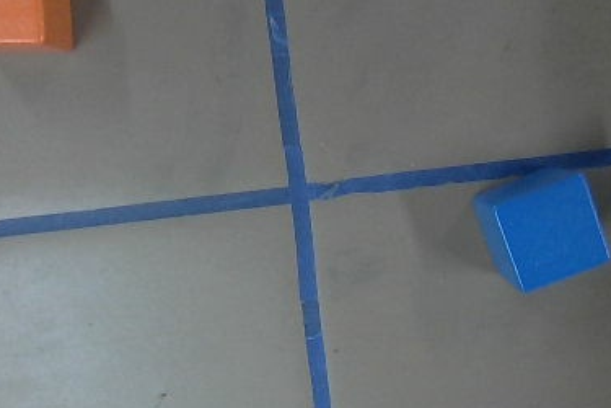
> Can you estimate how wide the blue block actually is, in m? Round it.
Roughly 0.06 m.
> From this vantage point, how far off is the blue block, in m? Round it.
It's roughly 0.38 m from the lens.
